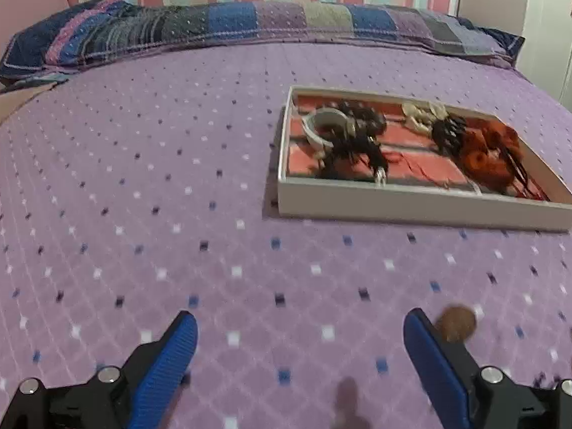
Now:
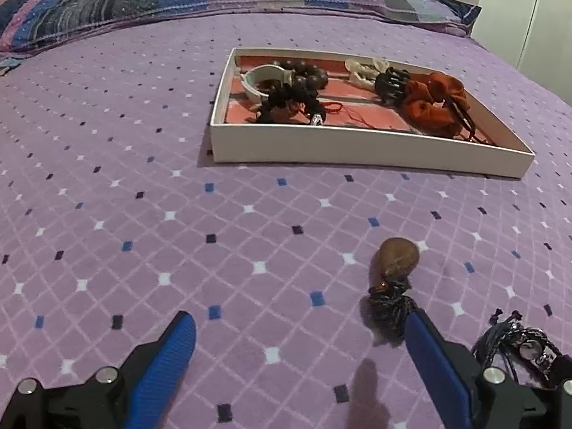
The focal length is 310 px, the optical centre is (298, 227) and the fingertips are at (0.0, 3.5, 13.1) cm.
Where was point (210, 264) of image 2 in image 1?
[279, 327]
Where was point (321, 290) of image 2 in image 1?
[385, 357]
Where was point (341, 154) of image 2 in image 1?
[404, 212]
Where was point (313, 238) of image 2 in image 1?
[378, 303]
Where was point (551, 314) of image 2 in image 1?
out of view
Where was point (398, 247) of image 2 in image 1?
[458, 315]
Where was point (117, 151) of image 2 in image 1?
[176, 192]
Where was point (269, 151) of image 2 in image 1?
[335, 208]
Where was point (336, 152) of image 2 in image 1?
[400, 211]
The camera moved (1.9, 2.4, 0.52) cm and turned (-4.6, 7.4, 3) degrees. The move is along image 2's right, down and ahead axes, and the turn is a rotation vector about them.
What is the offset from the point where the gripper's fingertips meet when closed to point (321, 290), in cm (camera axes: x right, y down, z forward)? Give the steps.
Same point in image 1: (385, 357)
Lens distortion: too large to triangulate
Depth ≈ 16.5 cm
Right of the camera = (x - centre x) × depth / focal length = (321 - 298) × 16.5 / 310 = 1.2 cm
Down from the camera = (y - centre y) × depth / focal length = (290 - 227) × 16.5 / 310 = 3.4 cm
Offset = (right, down, depth) - fingertips = (1.2, 3.4, 16.5) - (0.0, 3.5, 13.1) = (1.2, -0.1, 3.4) cm
Would closing now pinch that exact spot? no
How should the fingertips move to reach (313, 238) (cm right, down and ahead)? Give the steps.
Same point in image 1: (378, 303)
Lens distortion: too large to triangulate
Depth ≈ 19.1 cm
Right of the camera = (x - centre x) × depth / focal length = (313 - 298) × 19.1 / 310 = 0.9 cm
Down from the camera = (y - centre y) × depth / focal length = (238 - 227) × 19.1 / 310 = 0.7 cm
Offset = (right, down, depth) - fingertips = (0.9, 0.7, 19.1) - (0.0, 3.5, 13.1) = (0.9, -2.8, 6.0) cm
Would closing now pinch that exact spot? no
